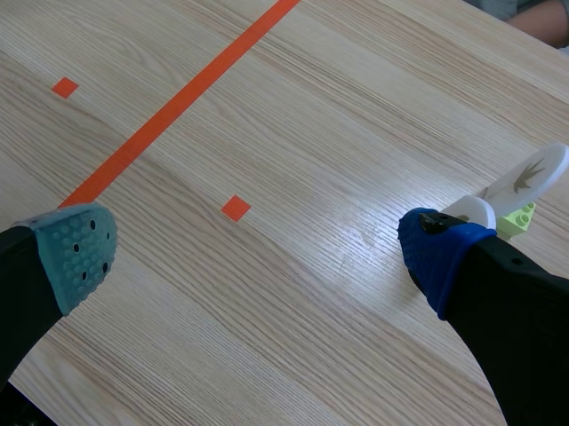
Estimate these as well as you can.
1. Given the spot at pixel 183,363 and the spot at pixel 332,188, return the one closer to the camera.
the spot at pixel 183,363
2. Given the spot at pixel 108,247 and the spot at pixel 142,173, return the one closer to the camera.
the spot at pixel 108,247
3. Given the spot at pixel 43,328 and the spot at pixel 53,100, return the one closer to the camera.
the spot at pixel 43,328
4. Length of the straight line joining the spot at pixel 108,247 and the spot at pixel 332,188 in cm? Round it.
25 centimetres
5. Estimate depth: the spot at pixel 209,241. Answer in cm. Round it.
31 centimetres
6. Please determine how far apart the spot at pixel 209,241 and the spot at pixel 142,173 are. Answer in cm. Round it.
9 centimetres
